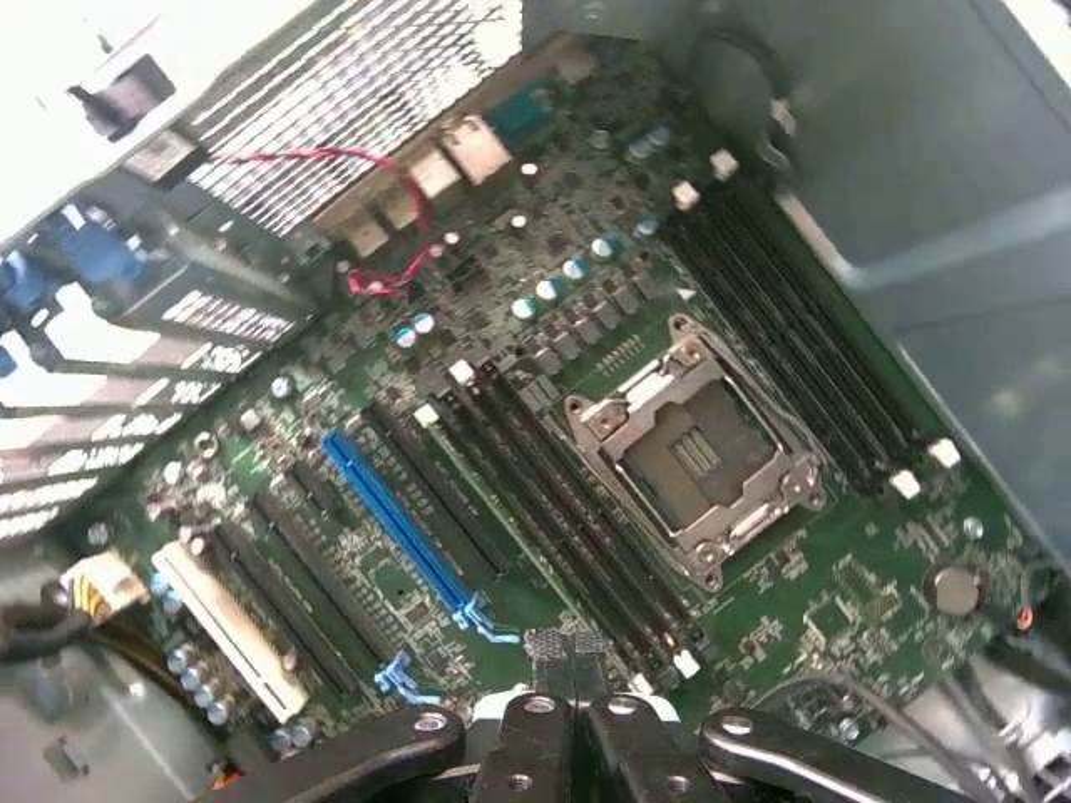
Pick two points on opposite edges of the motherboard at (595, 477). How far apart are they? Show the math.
True span ≈ 31.2 cm
Edges: (246, 727), (845, 299)
Apparent span = √((845 - 246)² + (727 - 299)²) = 736 px
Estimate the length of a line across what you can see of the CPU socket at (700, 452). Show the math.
True span ≈ 8.3 cm
Edges: (640, 373), (761, 531)
Apparent span = √((761 - 640)² + (531 - 373)²) = 199 px
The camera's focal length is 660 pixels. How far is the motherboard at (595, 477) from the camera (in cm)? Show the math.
Distance from the camera = focal length × true span / apparent span = 660 × 31.2 / 736 = 28.0 cm
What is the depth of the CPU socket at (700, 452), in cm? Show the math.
Distance from the camera = focal length × true span / apparent span = 660 × 8.3 / 199 = 27.5 cm
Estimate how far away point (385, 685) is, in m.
0.264
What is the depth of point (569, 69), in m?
0.253
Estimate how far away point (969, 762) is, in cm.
29.7
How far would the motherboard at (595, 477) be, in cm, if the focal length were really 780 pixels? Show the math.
Distance from the camera = focal length × true span / apparent span = 780 × 31.2 / 736 = 33.1 cm
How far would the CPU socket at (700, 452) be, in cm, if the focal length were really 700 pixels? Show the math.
Distance from the camera = focal length × true span / apparent span = 700 × 8.3 / 199 = 29.2 cm
